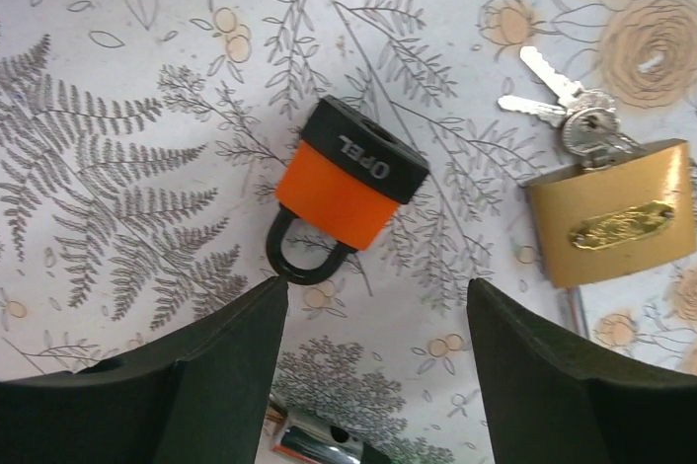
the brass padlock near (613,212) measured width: 0.056 meters
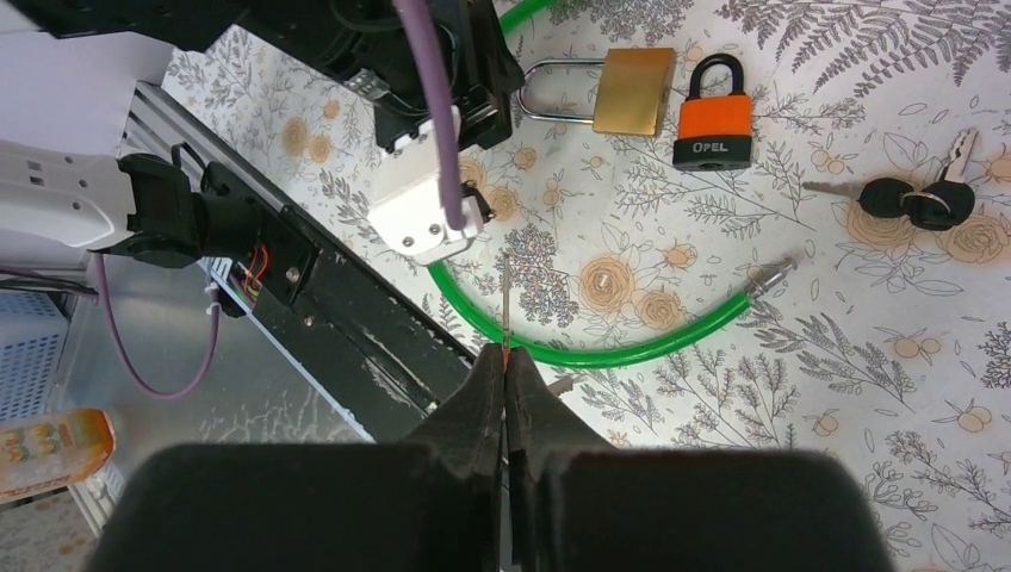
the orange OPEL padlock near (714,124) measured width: 0.040 meters
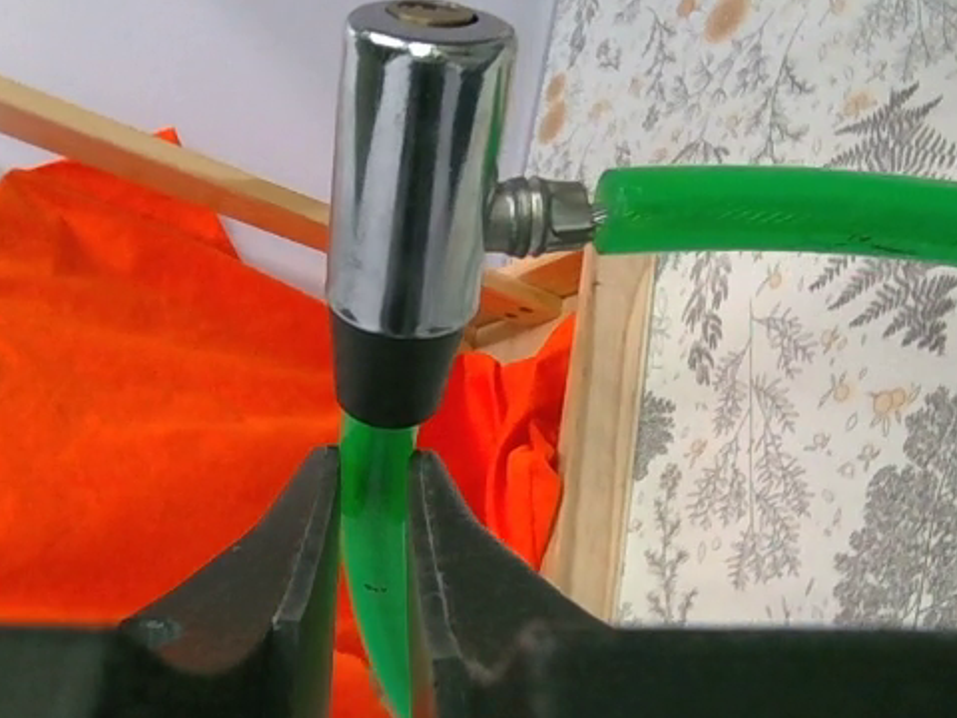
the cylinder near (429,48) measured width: 0.019 meters
